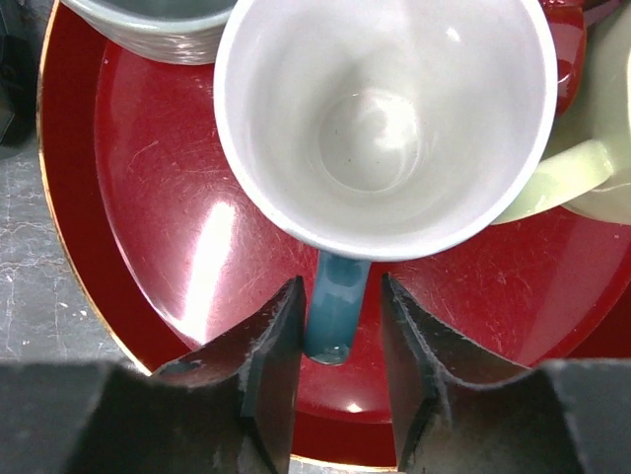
How far is the point at <176, 100> from me, looking through this camera? Use cm. Number only. 20.8
Give the 3D distance separating the white-inside blue cup near <385, 118> and the point at <572, 350>. Use cm. Number only. 15.0
When you look at this photo, can you tell me which of the two, the white-inside blue cup near <385, 118> or the red tray near <158, 228>, is positioned farther away from the camera that took it? red tray
Not the pixel distance, the real one: how far is the point at <336, 393> from the red tray near <158, 228>? Use cm. Number only. 12.1
Would you say the point at <106, 229> lies more than 52 centimeters from where the camera is? no
Along the viewing direction, how far away is the point at <526, 238>? Use cm. Number only. 20.2
Give the depth of the point at <140, 190> relative to the camera. Use cm. Number only. 21.3
